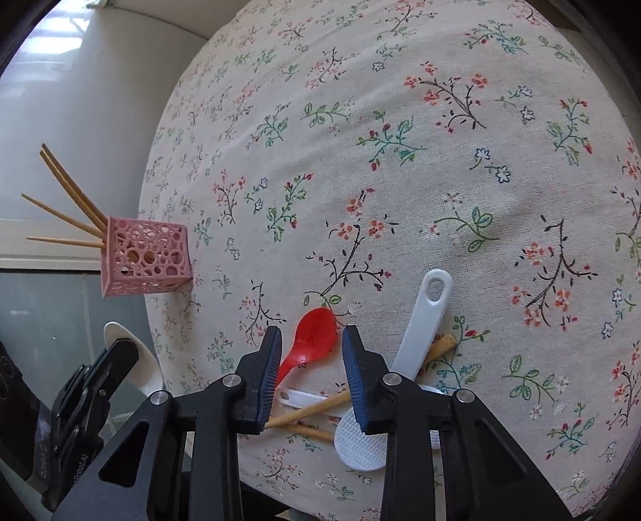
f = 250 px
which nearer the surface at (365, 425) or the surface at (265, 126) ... surface at (365, 425)
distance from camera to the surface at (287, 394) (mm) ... 178
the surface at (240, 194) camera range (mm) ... 205
